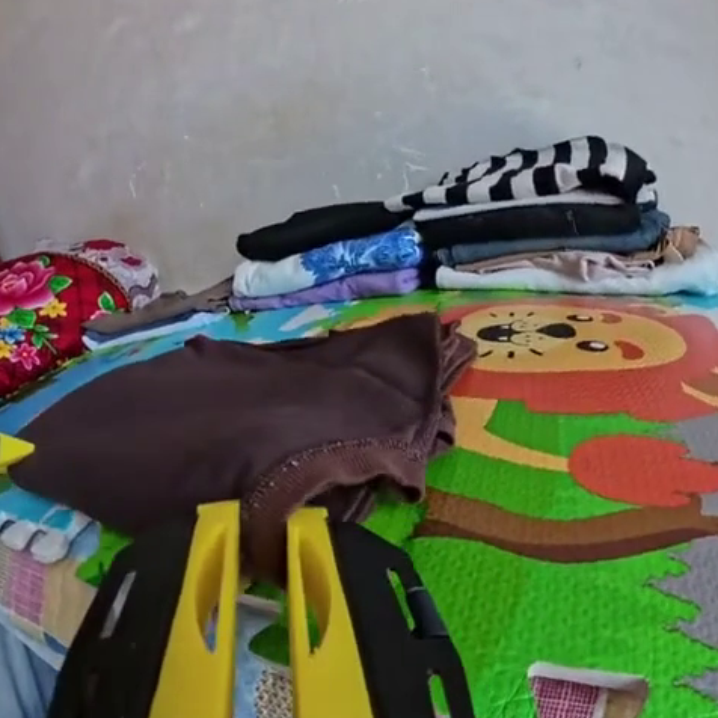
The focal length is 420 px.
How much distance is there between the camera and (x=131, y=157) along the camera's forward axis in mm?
1555

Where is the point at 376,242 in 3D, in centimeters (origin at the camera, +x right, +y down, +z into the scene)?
(4.3, -25.6, 95.5)

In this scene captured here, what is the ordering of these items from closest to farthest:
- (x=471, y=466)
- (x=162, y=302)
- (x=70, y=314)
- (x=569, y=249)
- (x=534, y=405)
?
(x=471, y=466) → (x=534, y=405) → (x=569, y=249) → (x=70, y=314) → (x=162, y=302)

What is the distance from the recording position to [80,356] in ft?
4.027

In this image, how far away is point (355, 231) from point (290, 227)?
8.94 inches

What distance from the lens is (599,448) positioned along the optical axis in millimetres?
318

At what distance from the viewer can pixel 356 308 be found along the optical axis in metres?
0.949

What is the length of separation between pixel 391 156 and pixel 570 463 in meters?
1.259

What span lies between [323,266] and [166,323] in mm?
499

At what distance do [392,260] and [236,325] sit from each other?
40.7cm

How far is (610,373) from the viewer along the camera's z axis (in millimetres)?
446

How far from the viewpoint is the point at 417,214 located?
0.944m

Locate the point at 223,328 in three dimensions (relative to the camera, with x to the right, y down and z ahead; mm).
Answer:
(-328, -88, 1042)

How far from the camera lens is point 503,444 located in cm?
34.7

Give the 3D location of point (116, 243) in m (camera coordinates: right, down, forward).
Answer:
(-0.977, -0.558, 1.649)

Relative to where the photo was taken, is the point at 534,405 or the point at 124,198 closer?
the point at 534,405

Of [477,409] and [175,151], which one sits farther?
[175,151]

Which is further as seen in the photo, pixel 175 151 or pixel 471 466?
pixel 175 151

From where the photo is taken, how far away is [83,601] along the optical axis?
0.965 feet

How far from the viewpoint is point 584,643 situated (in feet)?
0.546

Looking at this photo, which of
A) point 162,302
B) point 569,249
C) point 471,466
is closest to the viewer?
point 471,466

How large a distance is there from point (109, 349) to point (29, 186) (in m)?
1.317

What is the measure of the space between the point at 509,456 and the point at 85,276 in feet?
5.276
